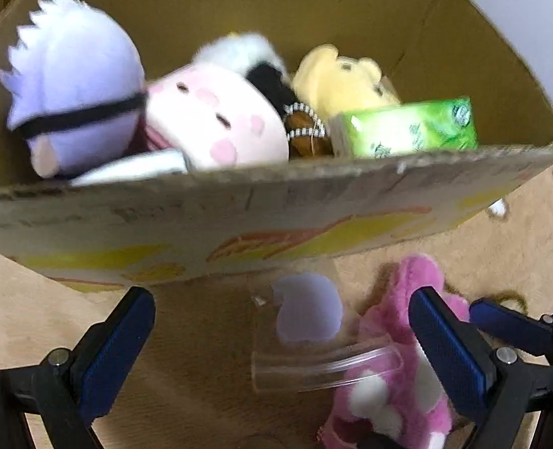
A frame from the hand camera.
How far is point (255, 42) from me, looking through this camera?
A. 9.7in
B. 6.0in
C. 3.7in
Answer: B
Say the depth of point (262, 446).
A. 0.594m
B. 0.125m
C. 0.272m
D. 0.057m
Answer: B
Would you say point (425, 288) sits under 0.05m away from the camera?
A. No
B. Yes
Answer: A
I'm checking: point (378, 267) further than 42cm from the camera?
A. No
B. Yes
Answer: A
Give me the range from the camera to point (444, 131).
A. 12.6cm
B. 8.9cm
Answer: A
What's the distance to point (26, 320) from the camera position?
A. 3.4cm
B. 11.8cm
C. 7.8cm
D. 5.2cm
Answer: B
